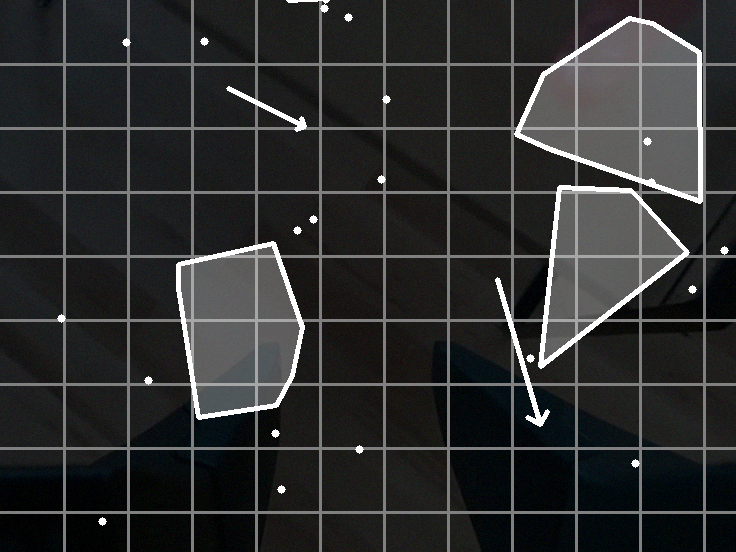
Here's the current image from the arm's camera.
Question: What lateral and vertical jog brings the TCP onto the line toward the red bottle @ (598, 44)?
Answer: Move 80 mm right and 70 mm up.

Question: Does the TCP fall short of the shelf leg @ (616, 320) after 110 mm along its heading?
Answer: nope

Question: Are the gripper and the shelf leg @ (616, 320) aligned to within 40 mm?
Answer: nope

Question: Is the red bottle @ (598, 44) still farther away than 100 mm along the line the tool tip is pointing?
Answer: nope

